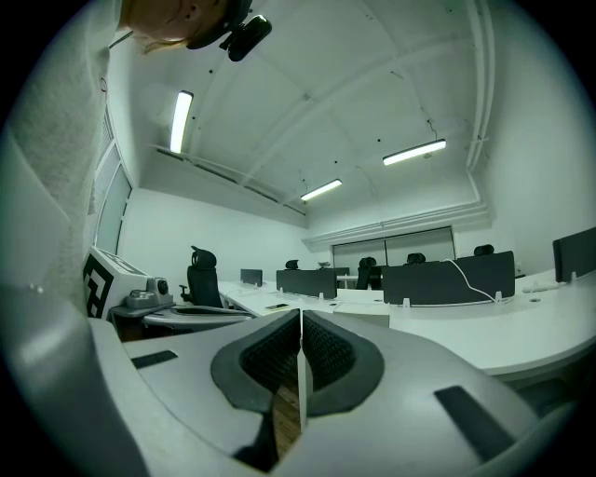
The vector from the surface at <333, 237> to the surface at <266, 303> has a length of 351 cm.
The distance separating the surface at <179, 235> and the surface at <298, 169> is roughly 313 cm.
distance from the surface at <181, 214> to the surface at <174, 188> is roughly 66 cm
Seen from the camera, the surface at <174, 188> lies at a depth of 242 cm.
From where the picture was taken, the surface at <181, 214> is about 247 cm away.
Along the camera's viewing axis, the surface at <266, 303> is 100 cm out.
